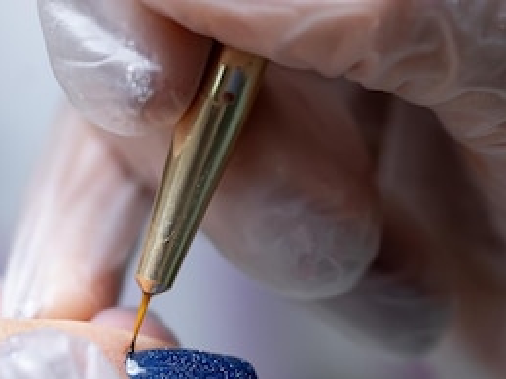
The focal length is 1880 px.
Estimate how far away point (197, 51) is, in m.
0.223
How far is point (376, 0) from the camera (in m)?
0.211
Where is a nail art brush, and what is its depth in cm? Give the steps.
Location: (195, 168)
Endpoints: (129, 350), (242, 51)
Size in pixels = √((242 − 129)² + (350 − 51)²) = 320 px
Physical size ≈ 3.8 cm
Depth = focal length × physical size ÷ size in pixels = 1880 × 3.8 ÷ 320 = 22.3 cm
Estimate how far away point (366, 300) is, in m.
0.274
